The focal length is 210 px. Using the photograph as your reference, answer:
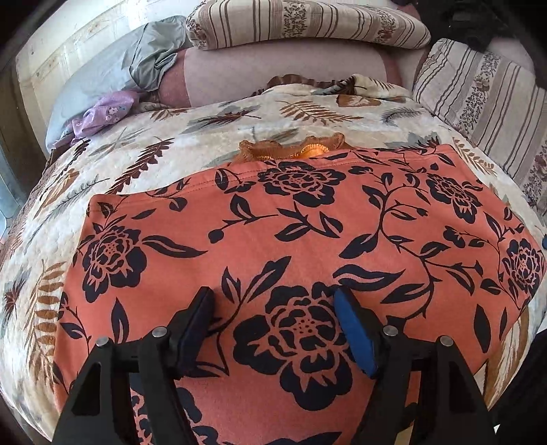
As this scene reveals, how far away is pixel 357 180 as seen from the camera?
0.172 metres

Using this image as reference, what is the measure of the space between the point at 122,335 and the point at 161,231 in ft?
0.263

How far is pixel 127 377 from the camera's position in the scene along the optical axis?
5.6 centimetres

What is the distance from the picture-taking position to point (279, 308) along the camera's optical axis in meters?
0.102

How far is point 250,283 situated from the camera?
0.370 ft

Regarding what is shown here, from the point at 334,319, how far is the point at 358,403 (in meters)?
0.045

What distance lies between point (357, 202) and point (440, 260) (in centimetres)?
7.7

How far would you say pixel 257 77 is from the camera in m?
0.442

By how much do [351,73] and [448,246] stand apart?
0.595 meters

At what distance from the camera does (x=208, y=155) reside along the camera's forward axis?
26.1 cm

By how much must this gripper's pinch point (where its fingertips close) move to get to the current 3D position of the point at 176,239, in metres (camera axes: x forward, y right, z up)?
(0.005, -0.067, 0.032)

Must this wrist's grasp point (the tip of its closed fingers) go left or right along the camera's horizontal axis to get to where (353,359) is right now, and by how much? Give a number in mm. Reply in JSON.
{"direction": "right", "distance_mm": 37}

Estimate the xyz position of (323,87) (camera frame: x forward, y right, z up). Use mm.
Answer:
(435, 131, 382)

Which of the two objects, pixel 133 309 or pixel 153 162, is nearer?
pixel 133 309

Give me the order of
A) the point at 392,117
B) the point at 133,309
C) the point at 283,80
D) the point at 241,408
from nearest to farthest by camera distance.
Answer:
1. the point at 241,408
2. the point at 133,309
3. the point at 392,117
4. the point at 283,80

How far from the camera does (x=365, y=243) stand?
127 millimetres

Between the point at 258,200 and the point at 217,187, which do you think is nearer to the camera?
the point at 258,200

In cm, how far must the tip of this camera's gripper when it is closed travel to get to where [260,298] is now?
2.5

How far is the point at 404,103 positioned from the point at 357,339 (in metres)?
0.678

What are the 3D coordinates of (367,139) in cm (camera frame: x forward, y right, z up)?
(27.6, 14.6, 14.7)

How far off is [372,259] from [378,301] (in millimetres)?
29

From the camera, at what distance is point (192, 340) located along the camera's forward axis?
7.5cm

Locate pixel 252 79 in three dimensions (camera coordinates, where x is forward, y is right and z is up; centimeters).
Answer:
(44.5, -5.3, 41.1)

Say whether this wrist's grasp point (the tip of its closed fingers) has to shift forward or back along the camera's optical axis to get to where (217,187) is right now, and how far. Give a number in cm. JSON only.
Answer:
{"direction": "forward", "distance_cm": 5.0}

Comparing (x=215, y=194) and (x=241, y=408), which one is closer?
(x=241, y=408)

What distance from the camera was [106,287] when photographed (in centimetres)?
10.7

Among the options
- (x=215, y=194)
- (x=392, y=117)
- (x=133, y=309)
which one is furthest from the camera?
(x=392, y=117)
